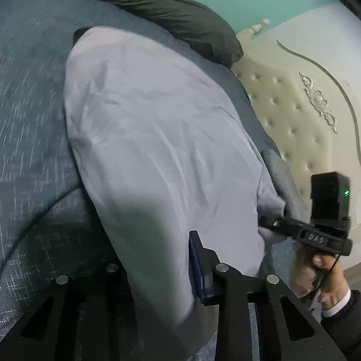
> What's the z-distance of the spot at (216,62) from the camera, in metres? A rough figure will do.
0.79 m.
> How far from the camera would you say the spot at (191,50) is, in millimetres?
603 mm.
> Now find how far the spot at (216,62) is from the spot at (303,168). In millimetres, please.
729 mm.
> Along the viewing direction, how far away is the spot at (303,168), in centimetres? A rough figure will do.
71 cm.
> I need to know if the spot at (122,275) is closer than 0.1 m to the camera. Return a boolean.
True
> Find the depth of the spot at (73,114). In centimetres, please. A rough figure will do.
11 cm.
